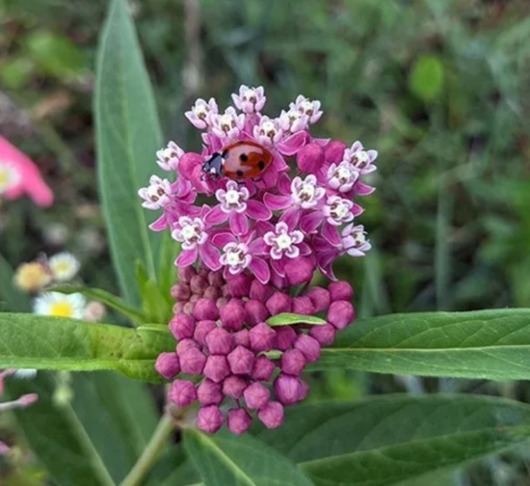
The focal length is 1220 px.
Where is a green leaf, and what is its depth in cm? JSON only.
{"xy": [105, 301], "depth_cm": 15.4}
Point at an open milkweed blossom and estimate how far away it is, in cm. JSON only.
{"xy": [256, 254], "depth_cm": 14.5}
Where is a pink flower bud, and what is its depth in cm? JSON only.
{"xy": [233, 315], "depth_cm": 14.3}
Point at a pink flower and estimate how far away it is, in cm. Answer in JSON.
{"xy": [249, 99], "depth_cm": 15.3}
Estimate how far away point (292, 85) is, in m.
0.278
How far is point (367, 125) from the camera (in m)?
0.281
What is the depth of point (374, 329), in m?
0.148
